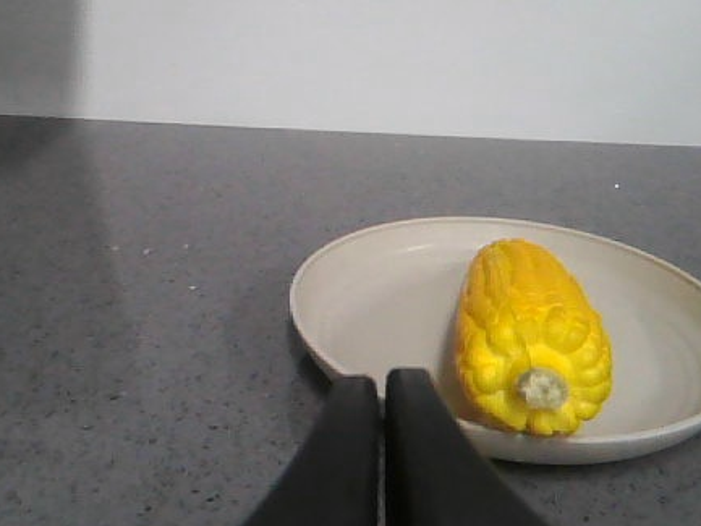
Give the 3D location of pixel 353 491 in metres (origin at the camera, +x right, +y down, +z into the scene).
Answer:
(0.000, 0.023, 0.083)

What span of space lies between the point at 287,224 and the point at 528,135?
29.1 cm

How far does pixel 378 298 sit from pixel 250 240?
11.8 centimetres

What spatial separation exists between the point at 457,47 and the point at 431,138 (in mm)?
79

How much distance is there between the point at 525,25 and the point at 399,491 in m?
0.623

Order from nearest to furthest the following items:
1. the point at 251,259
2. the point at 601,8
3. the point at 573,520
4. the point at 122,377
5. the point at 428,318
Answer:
the point at 573,520, the point at 122,377, the point at 428,318, the point at 251,259, the point at 601,8

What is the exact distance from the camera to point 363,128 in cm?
69.3

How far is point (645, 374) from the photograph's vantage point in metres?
0.337

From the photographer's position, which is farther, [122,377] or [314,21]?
[314,21]

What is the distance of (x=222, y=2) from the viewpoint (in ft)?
2.141

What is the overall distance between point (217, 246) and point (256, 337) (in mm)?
105

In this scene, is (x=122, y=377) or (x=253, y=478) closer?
(x=253, y=478)

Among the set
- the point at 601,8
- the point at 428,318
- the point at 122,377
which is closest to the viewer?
the point at 122,377

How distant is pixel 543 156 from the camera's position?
0.639 m

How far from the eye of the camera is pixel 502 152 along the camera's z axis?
2.114 feet

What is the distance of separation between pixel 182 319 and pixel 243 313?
29 mm

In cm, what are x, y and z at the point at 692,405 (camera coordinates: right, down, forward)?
(13.3, 5.6, 31.3)

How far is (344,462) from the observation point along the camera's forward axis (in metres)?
0.089

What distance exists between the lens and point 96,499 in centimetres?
26.9

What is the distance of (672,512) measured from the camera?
0.888 ft

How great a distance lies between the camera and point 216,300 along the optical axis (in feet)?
1.308

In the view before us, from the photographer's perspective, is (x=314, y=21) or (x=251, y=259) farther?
(x=314, y=21)

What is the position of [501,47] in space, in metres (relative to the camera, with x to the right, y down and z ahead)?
(0.127, -0.182, 0.663)
